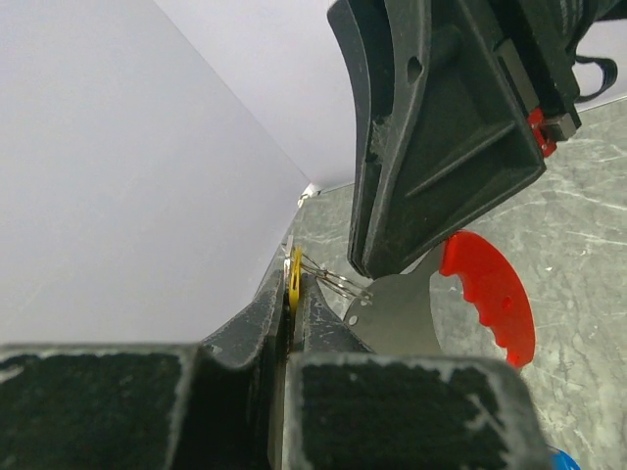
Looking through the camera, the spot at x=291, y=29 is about 63.3cm away.
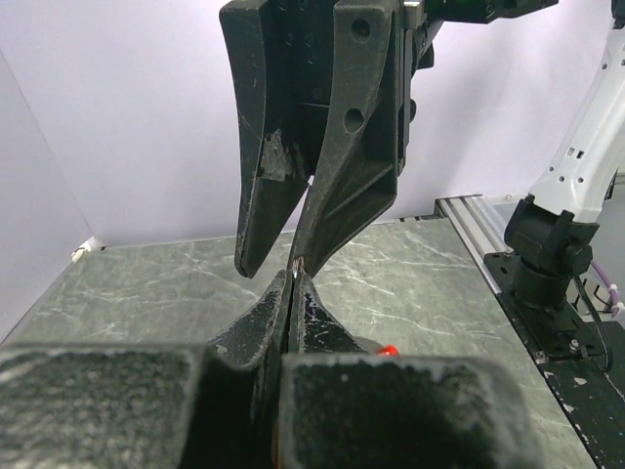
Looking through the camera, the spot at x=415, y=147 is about 70.1cm away.
